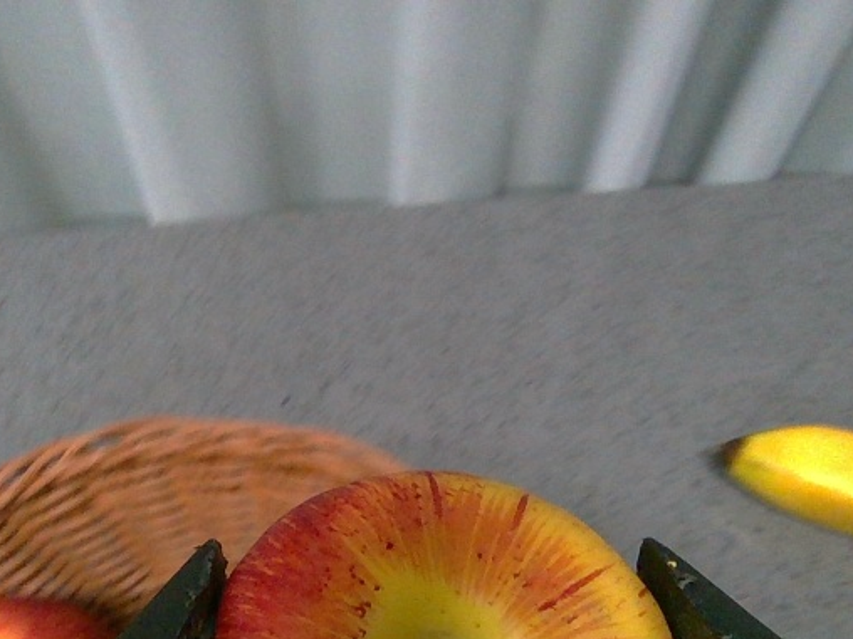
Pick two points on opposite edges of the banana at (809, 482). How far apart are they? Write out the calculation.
Actual size ≈ 3.6 cm
Opposite edges: (800, 515), (827, 427)
Size in pixels = √((827 − 800)² + (515 − 427)²) = 92 px
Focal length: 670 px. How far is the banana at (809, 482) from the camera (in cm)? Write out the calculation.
Distance = focal length × actual size / size in pixels = 670 × 3.6 / 92 = 26.2 cm
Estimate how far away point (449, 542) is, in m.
0.087
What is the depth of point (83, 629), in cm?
18.6
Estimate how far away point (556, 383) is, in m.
0.312
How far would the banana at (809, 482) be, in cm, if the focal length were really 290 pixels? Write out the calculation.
Distance = focal length × actual size / size in pixels = 290 × 3.6 / 92 = 11.3 cm
